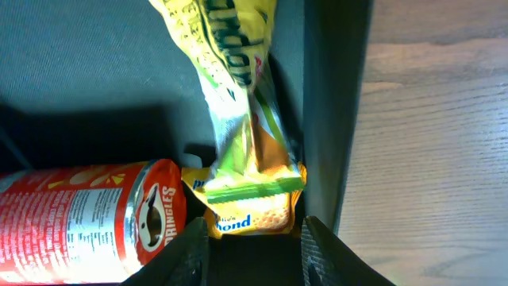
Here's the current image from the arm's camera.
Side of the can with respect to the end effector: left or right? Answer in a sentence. Relative to the gripper, the can is on the left.
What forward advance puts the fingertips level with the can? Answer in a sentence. The remaining forward travel before the fingers are even with the can is 2.3cm.
